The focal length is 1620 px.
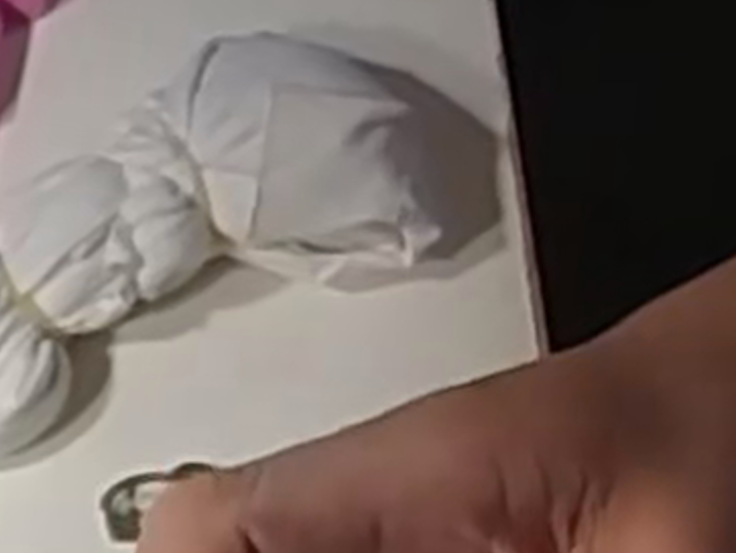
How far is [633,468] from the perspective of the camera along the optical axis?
0.820ft

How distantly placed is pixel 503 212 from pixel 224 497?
0.256 meters

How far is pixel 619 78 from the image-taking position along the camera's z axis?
4.117ft

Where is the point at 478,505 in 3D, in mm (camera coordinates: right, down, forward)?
(16, 34, 237)

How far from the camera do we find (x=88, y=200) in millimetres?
434

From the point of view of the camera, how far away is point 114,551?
42.7 centimetres

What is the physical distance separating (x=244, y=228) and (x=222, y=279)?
0.097 ft

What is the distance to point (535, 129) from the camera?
1272 mm

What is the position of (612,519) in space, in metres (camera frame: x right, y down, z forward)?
(0.038, 0.038, 0.250)

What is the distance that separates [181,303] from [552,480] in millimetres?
223

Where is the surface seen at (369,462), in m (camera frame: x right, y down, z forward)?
(0.000, 0.027, 0.235)

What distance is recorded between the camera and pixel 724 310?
308 millimetres

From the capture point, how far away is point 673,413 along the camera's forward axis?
0.258 meters

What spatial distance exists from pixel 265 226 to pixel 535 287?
8.5cm

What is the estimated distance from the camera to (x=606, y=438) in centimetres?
25.0

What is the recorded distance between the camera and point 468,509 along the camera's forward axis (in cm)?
23.7

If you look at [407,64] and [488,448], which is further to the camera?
[407,64]

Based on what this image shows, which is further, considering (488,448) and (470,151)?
(470,151)

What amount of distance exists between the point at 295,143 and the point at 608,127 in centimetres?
87.0

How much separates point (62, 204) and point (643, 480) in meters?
0.227
